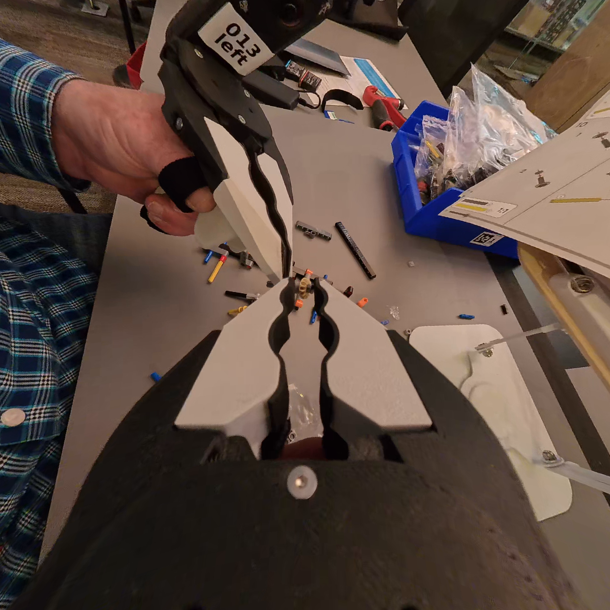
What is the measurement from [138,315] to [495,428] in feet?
1.384

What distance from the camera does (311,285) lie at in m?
0.153

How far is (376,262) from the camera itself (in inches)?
15.11

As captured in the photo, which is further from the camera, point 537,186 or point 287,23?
point 537,186

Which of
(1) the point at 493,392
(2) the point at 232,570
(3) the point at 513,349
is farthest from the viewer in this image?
(3) the point at 513,349

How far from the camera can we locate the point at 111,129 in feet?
0.531

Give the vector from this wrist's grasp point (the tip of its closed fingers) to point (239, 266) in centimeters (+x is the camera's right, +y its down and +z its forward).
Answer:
(-8.3, -3.3, 16.8)

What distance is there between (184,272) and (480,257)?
1.580ft

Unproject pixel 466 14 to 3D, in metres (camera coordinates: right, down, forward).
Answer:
(0.505, -0.907, 0.799)

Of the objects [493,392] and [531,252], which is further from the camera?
[493,392]

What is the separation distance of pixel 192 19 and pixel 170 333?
0.240 m

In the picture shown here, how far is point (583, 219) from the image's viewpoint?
17.9 cm

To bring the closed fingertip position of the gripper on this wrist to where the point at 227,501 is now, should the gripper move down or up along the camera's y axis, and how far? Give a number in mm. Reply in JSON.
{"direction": "down", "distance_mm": 51}

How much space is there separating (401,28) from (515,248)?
0.836 meters

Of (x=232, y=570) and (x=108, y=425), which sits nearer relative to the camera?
(x=232, y=570)

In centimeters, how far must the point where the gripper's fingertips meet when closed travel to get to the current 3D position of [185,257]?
21.4

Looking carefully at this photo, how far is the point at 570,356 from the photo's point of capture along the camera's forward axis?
0.407 metres

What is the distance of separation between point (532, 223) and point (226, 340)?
0.244 metres

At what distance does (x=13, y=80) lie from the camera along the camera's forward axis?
0.513ft

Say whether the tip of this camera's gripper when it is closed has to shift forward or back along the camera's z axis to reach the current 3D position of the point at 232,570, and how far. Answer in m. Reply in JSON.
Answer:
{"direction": "back", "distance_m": 0.113}

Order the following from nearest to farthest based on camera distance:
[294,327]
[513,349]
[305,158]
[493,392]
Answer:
[294,327], [493,392], [513,349], [305,158]

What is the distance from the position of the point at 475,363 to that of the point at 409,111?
662 mm

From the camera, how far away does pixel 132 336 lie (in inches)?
10.01

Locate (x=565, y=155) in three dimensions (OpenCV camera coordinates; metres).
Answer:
(0.237, -0.136, 0.233)

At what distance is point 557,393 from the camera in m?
0.368

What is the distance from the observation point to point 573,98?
86.65 inches

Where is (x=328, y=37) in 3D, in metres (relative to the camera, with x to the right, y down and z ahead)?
(0.067, -0.757, 0.723)
